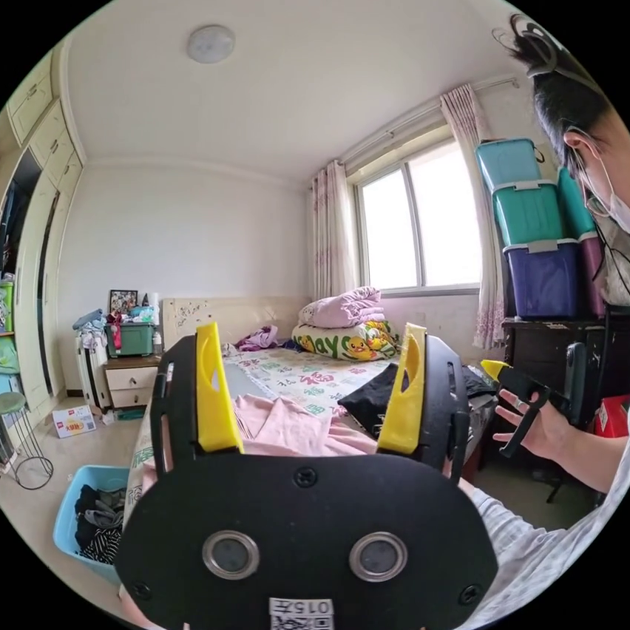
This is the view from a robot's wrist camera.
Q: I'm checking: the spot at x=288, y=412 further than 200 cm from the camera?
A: No.
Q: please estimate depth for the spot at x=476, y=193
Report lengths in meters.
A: 1.095 m.
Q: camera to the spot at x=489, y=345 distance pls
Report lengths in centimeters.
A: 114.9 cm.
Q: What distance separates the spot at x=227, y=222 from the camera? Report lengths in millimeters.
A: 2408 mm.
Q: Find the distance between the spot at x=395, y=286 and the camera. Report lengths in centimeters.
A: 223.6 cm.
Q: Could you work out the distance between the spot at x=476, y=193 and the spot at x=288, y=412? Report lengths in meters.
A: 1.865 m.
